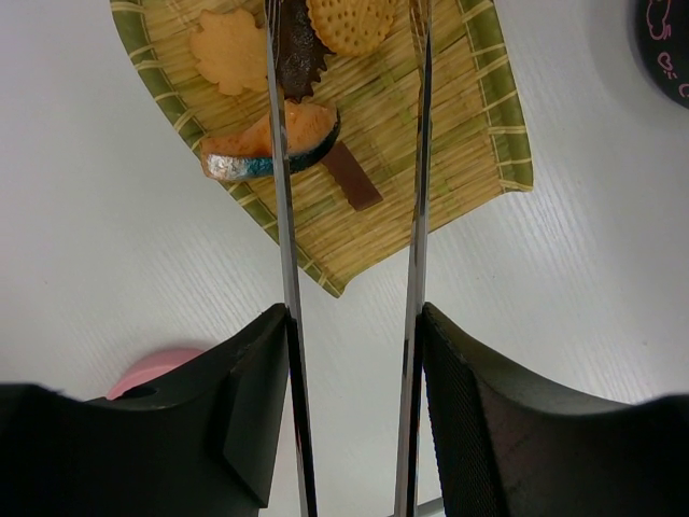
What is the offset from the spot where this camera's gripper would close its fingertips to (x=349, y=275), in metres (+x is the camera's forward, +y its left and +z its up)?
(0.092, 0.001, 0.010)

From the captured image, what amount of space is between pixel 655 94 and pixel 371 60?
16.2 cm

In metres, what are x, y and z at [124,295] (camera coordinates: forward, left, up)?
(0.277, 0.149, -0.024)

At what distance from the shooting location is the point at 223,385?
79 millimetres

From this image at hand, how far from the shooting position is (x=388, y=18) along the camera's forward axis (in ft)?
0.686

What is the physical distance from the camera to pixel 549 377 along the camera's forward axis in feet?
0.935

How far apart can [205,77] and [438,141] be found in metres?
0.126

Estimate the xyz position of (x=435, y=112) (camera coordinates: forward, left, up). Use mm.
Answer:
(223, -45, 78)

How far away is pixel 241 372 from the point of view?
8.8 cm

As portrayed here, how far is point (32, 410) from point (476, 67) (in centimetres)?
22.4

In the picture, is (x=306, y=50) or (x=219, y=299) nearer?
(x=306, y=50)

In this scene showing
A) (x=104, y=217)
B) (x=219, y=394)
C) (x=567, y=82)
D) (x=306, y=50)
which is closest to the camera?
(x=219, y=394)

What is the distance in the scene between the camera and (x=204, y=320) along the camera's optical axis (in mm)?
280

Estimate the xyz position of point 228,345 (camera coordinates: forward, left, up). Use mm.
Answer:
(104, 30, -21)

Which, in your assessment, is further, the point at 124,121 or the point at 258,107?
the point at 124,121

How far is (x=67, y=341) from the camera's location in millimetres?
287

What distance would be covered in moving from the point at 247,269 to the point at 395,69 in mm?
148

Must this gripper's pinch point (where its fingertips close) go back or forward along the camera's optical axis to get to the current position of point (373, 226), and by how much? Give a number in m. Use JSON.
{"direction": "forward", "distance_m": 0.087}

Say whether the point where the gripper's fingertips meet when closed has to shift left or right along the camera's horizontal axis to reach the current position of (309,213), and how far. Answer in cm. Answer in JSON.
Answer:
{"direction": "left", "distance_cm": 2.3}

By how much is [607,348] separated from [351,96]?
23.2 cm

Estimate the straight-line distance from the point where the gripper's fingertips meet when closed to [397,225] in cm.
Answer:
9.8

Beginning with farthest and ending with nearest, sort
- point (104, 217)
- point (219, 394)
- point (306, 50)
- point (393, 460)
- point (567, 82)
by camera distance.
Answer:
point (393, 460)
point (104, 217)
point (567, 82)
point (306, 50)
point (219, 394)

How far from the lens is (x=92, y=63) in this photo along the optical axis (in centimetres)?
23.9

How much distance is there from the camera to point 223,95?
22.1 cm

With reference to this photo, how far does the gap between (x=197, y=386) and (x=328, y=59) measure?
0.201 metres

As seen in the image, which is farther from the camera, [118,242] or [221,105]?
[118,242]

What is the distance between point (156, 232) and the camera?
0.264m
